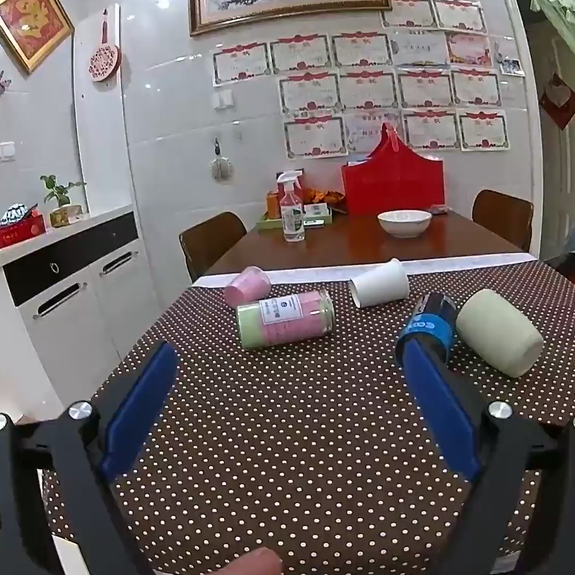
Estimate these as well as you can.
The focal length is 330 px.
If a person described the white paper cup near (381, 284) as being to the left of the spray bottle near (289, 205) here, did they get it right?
No.

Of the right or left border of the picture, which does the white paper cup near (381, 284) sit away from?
Left.

